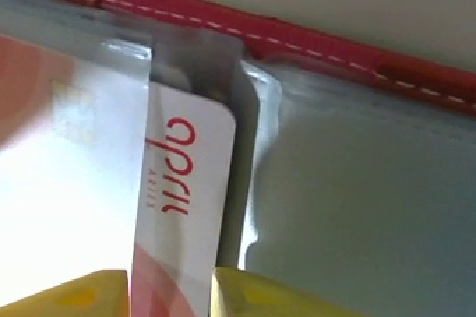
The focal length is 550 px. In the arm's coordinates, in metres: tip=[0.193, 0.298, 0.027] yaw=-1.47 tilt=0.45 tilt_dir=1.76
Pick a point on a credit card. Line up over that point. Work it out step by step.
Credit card: pixel (187, 185)
Spot straight below the gripper: (190, 265)
Gap right in the image ~ -0.001 m
Gap up in the image ~ 0.018 m
Image right, in the arm's axes = (cos(yaw), sin(yaw)) = (cos(-1.47), sin(-1.47)) = (0.101, -0.995)
Image up, in the arm's axes = (-sin(yaw), cos(yaw)) = (0.995, 0.101)
Move = gap right * image right + gap up * image up = -0.001 * (0.101, -0.995) + 0.018 * (0.995, 0.101) = (0.018, 0.003) m
Goal = tip + move = (0.193, 0.298) + (0.018, 0.003) = (0.211, 0.301) m
Length of the move = sqrt(0.018**2 + 0.003**2) = 0.018 m
Lined up to begin with (within 0.02 m)? 0.018 < 0.02, so yes
